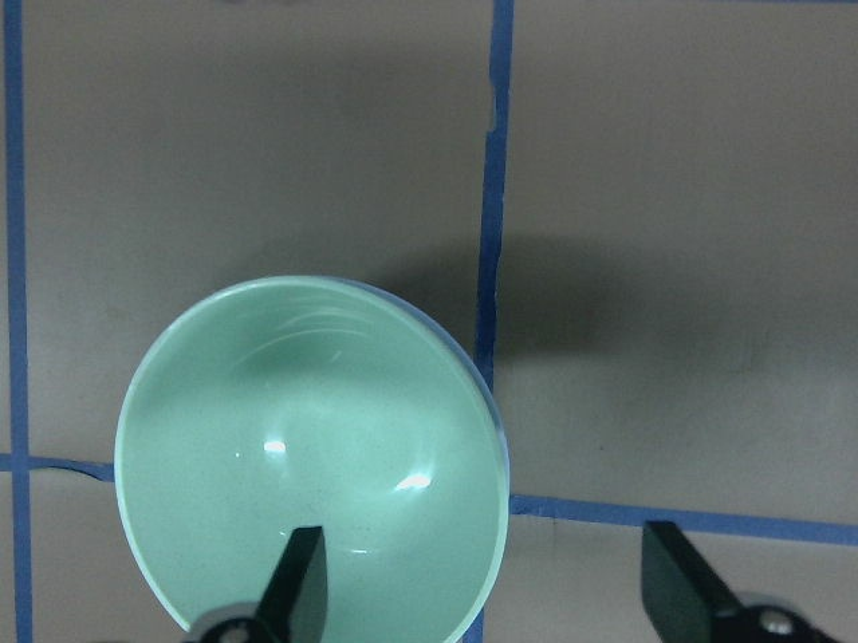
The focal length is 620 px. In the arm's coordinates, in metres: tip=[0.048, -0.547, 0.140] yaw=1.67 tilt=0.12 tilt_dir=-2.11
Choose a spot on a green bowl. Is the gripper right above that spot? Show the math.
Green bowl: at (302, 401)
Spot straight below the gripper: (488, 429)
Offset right in the picture ≈ -0.089 m
Offset up in the picture ≈ 0.017 m
Picture right, in the arm's axes = (cos(yaw), sin(yaw)) = (cos(1.67), sin(1.67)) = (-0.099, 0.995)
Picture up, in the arm's axes = (-sin(yaw), cos(yaw)) = (-0.995, -0.099)
Move = offset right * picture right + offset up * picture up = -0.089 * (-0.099, 0.995) + 0.017 * (-0.995, -0.099) = (-0.008, -0.090) m
Goal = tip + move = (0.048, -0.547) + (-0.008, -0.090) = (0.040, -0.637) m
Distance to move = sqrt((-0.008)^2 + (-0.090)^2) = 0.090 m
Lined up (within 0.02 m)? 0.090 >= 0.02, so no
